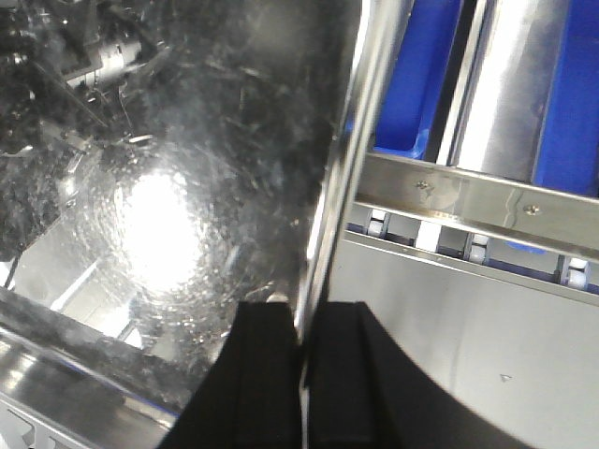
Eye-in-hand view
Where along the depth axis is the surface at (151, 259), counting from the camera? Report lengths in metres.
0.157
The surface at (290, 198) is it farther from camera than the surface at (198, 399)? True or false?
True.
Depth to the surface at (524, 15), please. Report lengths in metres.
0.246
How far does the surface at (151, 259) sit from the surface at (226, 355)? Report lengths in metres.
0.076
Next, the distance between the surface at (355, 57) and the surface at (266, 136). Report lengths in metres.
0.034
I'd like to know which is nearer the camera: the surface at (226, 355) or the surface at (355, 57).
surface at (226, 355)
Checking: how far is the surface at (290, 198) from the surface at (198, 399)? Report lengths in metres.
0.071
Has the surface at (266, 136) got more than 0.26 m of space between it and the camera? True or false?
False.
